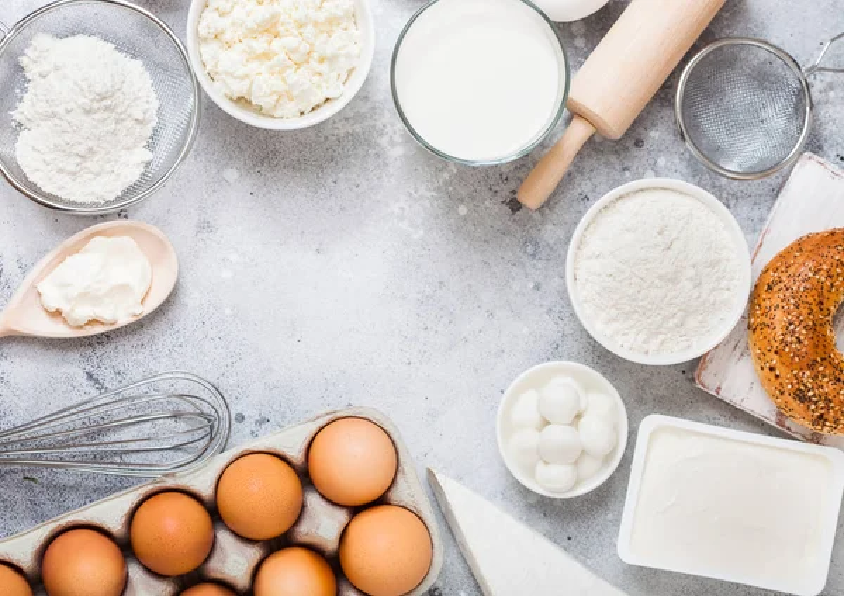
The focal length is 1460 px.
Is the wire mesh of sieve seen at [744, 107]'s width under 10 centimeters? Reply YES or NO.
YES.
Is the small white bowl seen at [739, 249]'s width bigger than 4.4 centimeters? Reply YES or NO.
YES.
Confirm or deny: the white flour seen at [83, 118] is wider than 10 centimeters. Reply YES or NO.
NO.
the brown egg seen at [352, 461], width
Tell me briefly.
About 4 centimeters.
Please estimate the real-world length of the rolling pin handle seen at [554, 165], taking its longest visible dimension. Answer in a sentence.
My estimate is 5 centimeters.
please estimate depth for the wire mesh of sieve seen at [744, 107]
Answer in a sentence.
I'd say 80 centimeters.
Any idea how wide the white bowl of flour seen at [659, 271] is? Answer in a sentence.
It measures about 10 centimeters.
